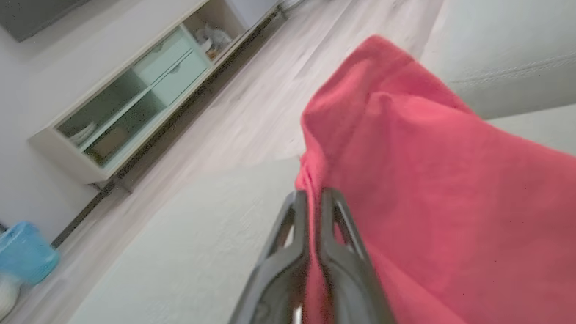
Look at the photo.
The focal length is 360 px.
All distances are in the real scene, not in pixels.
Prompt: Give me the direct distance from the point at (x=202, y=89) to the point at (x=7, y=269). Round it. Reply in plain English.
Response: Looks like 1.6 m.

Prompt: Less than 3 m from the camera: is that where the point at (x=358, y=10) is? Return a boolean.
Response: true

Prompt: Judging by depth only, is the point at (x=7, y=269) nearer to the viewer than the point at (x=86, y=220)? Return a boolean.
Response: true

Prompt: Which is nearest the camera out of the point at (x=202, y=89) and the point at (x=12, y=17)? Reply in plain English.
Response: Closer: the point at (x=12, y=17)

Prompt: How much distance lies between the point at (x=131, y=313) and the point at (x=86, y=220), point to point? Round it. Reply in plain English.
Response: Just about 2.0 m.

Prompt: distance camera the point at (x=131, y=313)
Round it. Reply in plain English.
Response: About 0.4 m.

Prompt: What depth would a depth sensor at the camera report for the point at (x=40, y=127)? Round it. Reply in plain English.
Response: 2.0 m from the camera.

